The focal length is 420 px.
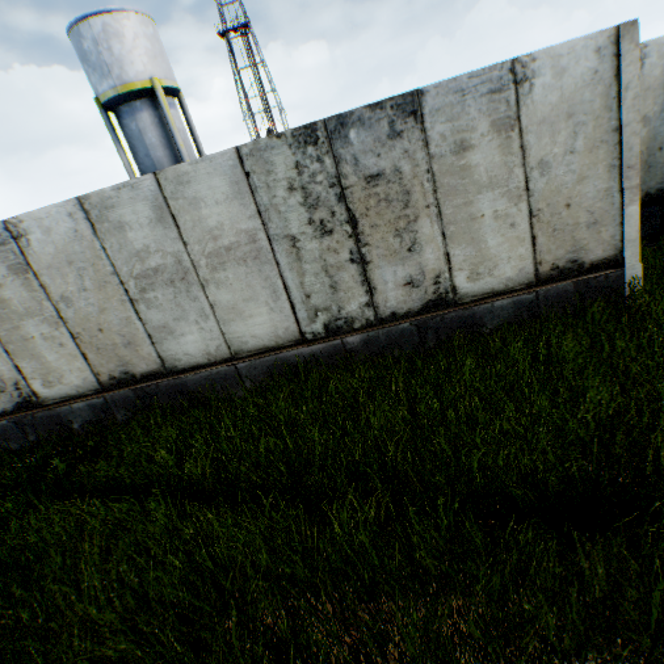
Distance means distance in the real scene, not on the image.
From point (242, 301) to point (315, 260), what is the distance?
1.33 metres

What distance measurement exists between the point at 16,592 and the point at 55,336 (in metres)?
4.34

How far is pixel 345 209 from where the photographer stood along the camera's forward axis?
237 inches

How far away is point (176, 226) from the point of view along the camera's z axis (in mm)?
6340

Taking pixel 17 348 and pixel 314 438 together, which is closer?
pixel 314 438

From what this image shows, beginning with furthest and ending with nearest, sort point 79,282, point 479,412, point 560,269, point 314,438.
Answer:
point 79,282 > point 560,269 > point 314,438 > point 479,412

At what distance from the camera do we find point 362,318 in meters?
6.58

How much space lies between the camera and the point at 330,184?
5933mm

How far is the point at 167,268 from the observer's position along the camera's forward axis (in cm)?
658

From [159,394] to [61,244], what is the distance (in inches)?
106

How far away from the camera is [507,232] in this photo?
233 inches

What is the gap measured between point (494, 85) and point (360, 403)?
4410mm

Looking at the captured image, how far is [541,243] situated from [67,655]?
22.1ft

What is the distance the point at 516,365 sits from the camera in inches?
203

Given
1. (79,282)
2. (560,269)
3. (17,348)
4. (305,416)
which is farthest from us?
(17,348)

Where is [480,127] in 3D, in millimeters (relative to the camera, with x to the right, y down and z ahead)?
(1957, -2651, 5509)

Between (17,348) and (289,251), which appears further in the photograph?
(17,348)

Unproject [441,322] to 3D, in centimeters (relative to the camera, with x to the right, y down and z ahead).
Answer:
(172, -15, 645)

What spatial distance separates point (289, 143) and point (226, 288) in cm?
227

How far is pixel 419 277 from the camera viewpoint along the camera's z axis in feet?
20.6

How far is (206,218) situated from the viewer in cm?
626

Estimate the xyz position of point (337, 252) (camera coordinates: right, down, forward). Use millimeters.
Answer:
(106, -1158, 6254)

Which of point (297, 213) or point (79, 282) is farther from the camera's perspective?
point (79, 282)
